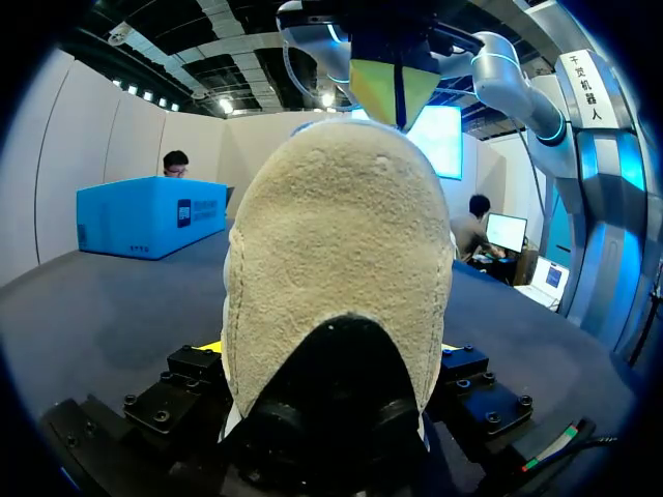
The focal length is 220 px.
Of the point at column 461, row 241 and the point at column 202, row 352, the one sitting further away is the point at column 461, row 241.
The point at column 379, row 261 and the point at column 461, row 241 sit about 204.3 centimetres from each other.
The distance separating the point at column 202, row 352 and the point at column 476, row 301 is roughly 31.2 centimetres.
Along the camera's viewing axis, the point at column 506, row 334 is 16.4 centimetres out.
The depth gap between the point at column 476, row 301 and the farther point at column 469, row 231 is 145.0 centimetres.
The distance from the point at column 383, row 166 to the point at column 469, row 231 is 208.5 centimetres.
